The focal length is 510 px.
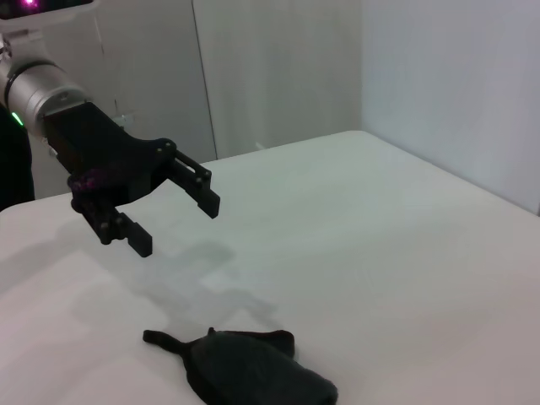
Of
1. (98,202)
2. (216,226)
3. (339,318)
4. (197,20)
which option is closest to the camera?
(98,202)

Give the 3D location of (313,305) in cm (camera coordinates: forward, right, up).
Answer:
(47.5, 3.5, -9.5)

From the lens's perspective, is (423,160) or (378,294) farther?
(423,160)

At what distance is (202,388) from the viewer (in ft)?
1.256

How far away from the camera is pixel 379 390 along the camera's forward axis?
0.383m

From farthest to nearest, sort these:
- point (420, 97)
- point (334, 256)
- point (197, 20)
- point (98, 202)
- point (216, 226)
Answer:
point (197, 20)
point (420, 97)
point (216, 226)
point (334, 256)
point (98, 202)

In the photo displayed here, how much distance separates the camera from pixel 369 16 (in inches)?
31.57

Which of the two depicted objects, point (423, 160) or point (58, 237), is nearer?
point (58, 237)

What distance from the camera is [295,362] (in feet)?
1.229

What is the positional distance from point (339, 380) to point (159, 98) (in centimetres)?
181.1

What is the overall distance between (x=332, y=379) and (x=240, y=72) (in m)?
1.474

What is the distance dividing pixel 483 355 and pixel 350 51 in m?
0.829

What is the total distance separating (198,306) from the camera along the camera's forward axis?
0.485 metres

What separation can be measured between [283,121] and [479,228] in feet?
3.271

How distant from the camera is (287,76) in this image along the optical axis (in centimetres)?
140.5

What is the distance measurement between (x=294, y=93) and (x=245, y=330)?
103.3cm

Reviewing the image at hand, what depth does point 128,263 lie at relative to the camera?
22.03 inches

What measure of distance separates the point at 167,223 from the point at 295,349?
277 millimetres

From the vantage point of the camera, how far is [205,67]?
6.831 ft

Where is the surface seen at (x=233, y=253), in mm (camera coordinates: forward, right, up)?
(563, -47, -55)

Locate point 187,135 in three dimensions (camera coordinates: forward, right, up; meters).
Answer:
(2.154, -0.370, 0.289)

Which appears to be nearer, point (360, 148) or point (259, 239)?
point (259, 239)

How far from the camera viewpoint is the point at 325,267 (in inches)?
20.85
